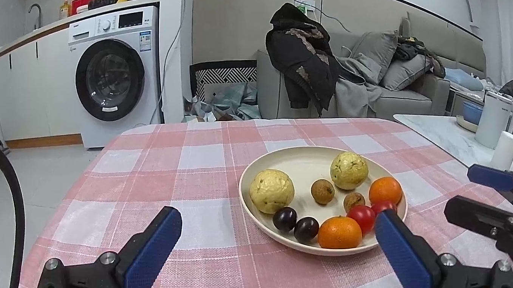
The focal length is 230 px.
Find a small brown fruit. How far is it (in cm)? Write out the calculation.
Position in the image: (322, 190)
Edges: (314, 182), (331, 200)
Apparent size = sqrt((331 - 314)^2 + (200 - 182)^2) = 25 px
Actual size ≈ 2.9 cm
Depth = focal length * actual size / apparent size = 230 * 2.9 / 25 = 26.7 cm
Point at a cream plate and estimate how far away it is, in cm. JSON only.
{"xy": [306, 164], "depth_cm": 34.0}
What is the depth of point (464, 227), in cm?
10.5
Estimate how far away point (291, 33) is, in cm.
110.2
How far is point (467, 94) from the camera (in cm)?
104.0
